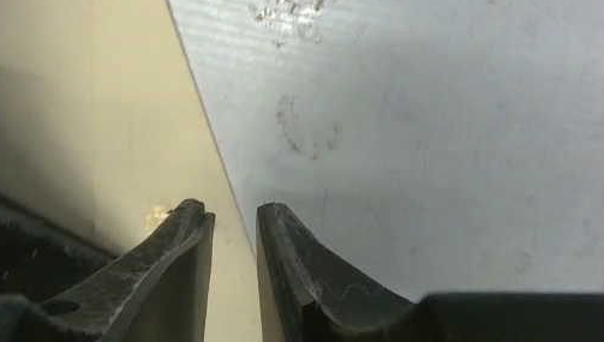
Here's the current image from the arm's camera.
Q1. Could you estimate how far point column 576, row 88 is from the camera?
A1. 18.0 cm

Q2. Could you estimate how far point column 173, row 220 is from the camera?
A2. 12.0 cm

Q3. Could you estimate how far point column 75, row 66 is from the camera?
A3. 18.3 cm

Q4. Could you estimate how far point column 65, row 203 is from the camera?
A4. 19.3 cm

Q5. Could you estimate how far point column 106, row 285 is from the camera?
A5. 8.1 cm

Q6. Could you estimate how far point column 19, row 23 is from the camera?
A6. 18.1 cm

